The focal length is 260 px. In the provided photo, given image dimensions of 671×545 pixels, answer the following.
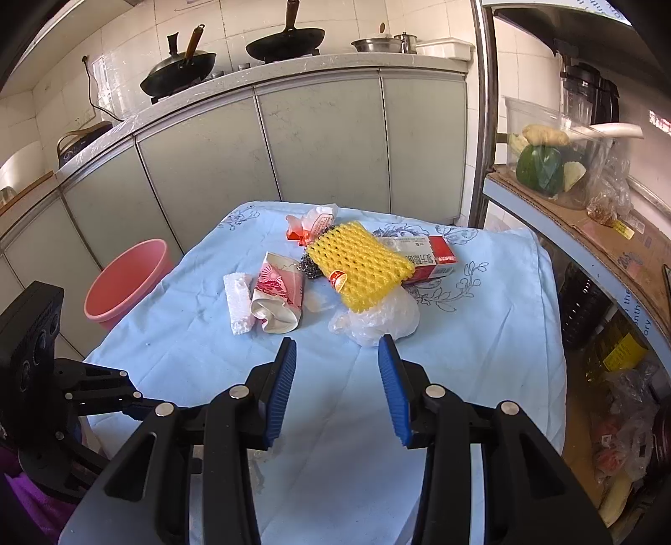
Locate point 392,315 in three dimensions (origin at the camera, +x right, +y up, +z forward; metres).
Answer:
(0.046, -0.031, 0.204)

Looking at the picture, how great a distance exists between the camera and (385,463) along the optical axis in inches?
5.75

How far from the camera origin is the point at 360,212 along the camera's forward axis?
0.374 metres

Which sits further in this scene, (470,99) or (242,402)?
(470,99)

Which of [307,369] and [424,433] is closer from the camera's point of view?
[424,433]

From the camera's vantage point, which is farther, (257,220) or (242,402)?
(257,220)

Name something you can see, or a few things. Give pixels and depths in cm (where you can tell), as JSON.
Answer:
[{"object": "red-and-white carton", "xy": [424, 255], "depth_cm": 25.1}, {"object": "clear bag", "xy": [378, 318]}, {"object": "pink bucket", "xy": [125, 281], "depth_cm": 44.2}]

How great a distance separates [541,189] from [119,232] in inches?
45.63

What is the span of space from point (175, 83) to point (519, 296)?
3.680 ft

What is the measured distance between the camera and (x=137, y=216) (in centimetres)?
66.2

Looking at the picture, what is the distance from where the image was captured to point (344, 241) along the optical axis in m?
0.215

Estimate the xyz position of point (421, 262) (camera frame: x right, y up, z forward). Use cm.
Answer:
(8.4, 1.4, 24.5)

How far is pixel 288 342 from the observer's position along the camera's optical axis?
0.114 metres

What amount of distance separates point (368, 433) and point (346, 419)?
21 mm

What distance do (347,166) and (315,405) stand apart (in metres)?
0.785

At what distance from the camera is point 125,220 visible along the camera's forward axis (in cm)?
64.8

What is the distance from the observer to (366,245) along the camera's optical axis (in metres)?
0.210

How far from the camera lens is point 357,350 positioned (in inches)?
8.90
